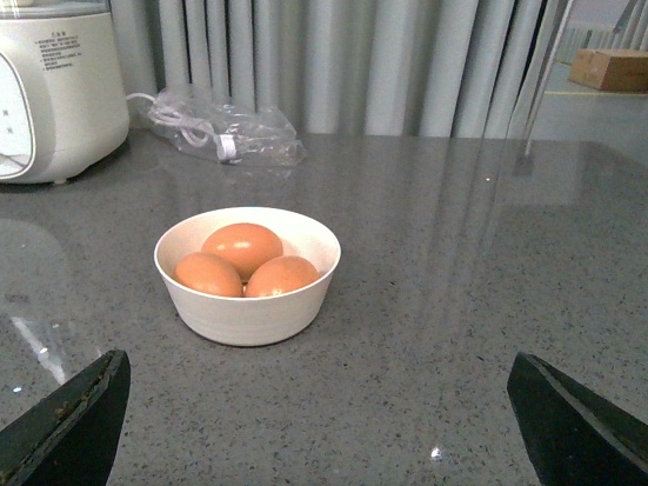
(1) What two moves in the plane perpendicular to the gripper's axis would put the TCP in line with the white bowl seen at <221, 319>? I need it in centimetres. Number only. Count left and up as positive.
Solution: (3.9, -9.6)
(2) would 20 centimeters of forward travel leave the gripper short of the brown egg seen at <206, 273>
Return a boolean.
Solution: False
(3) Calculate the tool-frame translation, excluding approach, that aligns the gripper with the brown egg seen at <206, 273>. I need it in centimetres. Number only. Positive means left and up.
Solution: (4.9, -7.9)
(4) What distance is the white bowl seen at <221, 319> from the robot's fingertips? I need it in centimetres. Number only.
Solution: 17.6
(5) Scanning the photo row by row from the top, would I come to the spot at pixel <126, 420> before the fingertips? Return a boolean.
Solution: False
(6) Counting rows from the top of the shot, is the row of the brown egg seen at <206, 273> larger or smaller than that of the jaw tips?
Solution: Smaller
